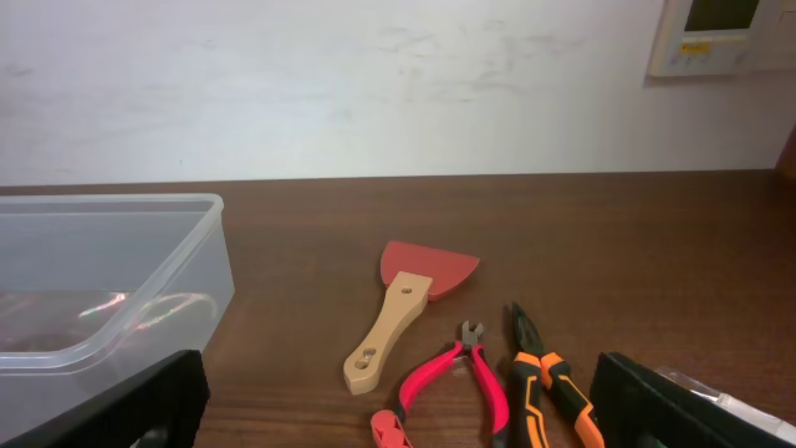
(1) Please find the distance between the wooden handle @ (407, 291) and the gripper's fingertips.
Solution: About 0.275 metres straight-line.
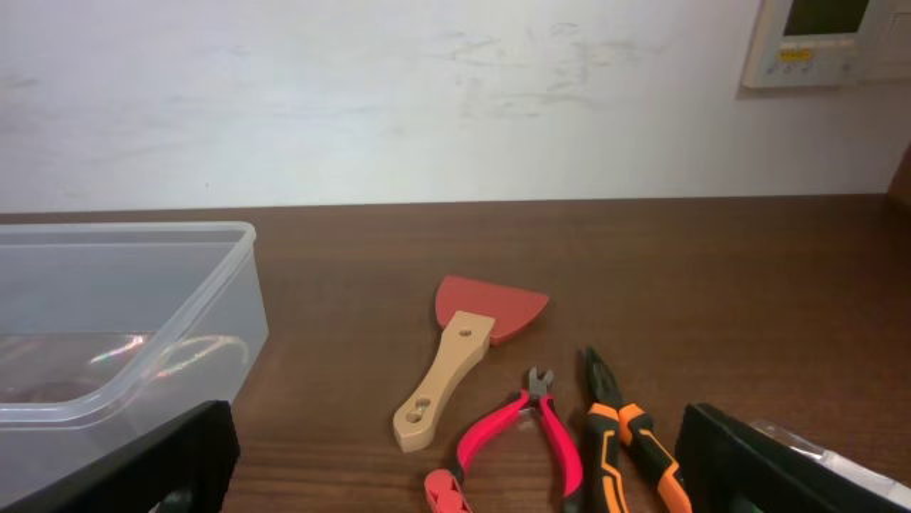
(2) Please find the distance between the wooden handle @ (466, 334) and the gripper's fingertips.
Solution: About 0.274 metres straight-line.
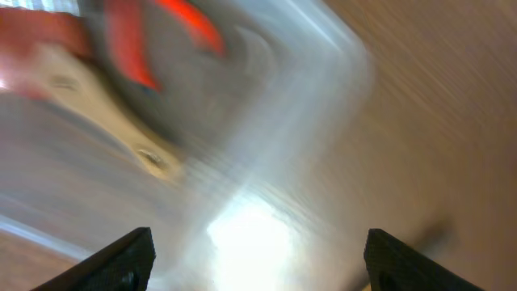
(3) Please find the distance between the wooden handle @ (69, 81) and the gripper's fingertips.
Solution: About 0.189 metres straight-line.
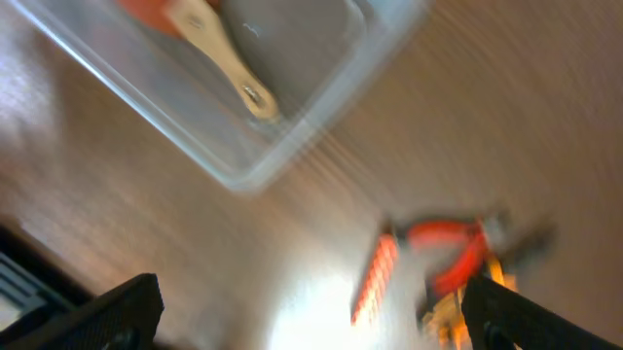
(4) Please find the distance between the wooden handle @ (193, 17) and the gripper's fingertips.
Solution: About 0.274 metres straight-line.
